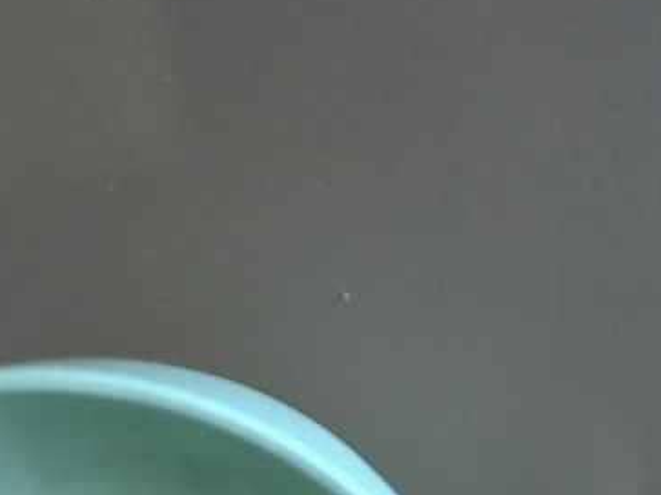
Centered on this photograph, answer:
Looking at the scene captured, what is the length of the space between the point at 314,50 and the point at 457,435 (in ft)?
0.27

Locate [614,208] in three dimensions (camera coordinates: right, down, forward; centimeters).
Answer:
(5.5, -0.8, 15.9)

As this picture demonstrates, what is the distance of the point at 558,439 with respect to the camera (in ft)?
0.55

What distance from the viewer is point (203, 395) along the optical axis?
6.53 inches

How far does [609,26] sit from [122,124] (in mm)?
94

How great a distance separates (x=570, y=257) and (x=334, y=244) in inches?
1.83

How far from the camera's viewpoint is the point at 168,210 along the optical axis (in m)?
0.17

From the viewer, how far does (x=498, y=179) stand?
16.1 cm

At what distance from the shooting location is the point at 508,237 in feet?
0.53

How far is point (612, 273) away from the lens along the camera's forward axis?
161mm

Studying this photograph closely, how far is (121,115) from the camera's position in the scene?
168mm

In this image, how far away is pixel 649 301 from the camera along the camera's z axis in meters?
0.16

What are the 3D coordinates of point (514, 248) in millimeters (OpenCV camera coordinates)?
(36, 0, 163)

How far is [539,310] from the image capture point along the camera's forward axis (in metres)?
0.16

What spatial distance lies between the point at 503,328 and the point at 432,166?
0.115 feet

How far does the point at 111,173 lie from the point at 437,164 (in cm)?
6.4

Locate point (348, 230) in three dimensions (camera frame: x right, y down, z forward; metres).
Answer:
(0.004, -0.003, 0.166)

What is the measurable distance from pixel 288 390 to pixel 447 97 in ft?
0.22
